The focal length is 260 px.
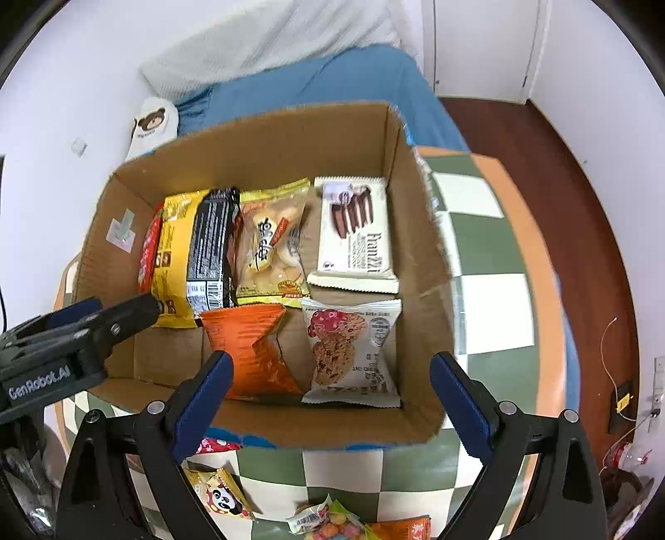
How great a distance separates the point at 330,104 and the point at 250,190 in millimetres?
141

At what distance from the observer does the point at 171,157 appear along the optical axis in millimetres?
214

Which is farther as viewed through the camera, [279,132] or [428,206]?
[279,132]

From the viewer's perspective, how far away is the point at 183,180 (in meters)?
0.250

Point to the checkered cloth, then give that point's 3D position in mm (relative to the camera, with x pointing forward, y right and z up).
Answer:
(491, 299), at (212, 155, -17)

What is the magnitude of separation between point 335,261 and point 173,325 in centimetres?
18.9

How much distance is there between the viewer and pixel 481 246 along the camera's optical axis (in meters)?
0.232

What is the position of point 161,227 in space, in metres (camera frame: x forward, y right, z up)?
(0.251, -0.199, 0.064)

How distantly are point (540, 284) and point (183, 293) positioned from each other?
1.223ft

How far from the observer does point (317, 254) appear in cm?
23.0

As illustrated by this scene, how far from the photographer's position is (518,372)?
0.188 metres

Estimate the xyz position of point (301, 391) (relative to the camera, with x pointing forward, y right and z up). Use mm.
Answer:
(213, -26, -98)

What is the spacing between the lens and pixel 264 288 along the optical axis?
23.9 centimetres

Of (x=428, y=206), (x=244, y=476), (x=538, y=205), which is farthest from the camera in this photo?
(x=538, y=205)

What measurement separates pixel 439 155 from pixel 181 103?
5.168 feet

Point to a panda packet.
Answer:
[224, 494]

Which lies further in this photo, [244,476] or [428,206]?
[244,476]

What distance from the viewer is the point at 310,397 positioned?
0.656 feet

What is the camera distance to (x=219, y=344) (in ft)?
0.649
